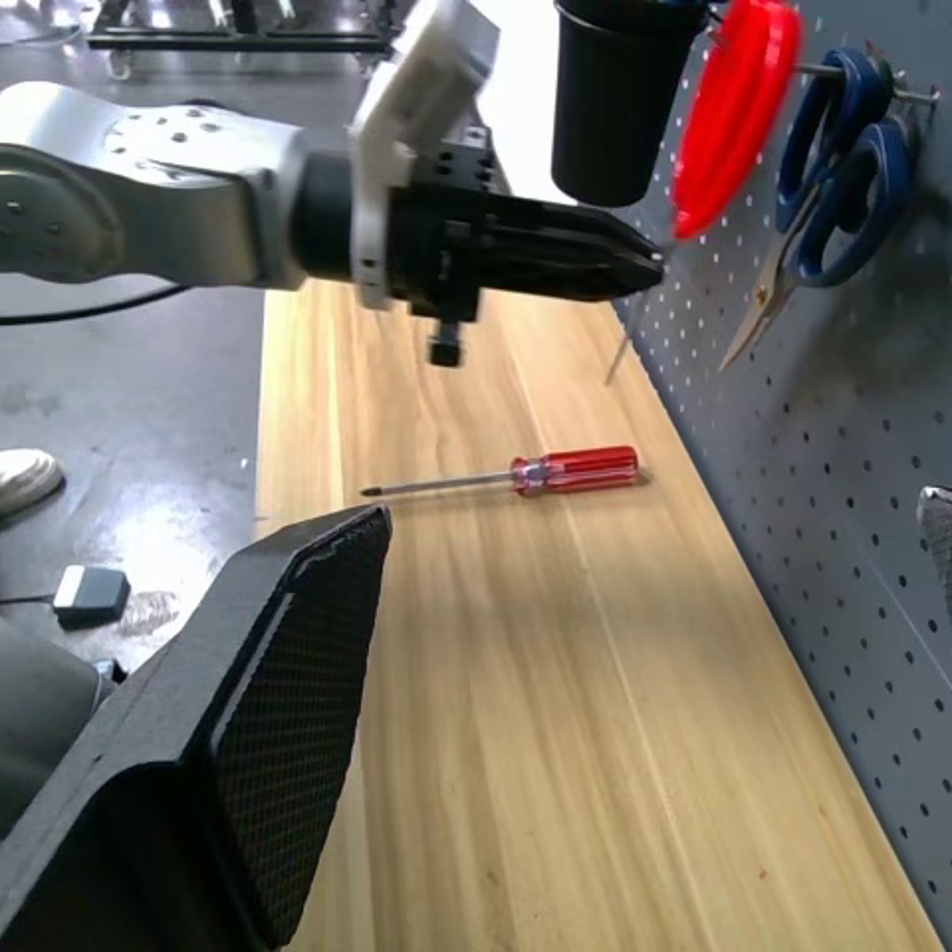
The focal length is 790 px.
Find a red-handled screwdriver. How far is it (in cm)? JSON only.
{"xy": [607, 467], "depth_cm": 52.0}
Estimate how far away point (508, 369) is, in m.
0.60
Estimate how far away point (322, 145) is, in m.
0.32
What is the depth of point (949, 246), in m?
0.28
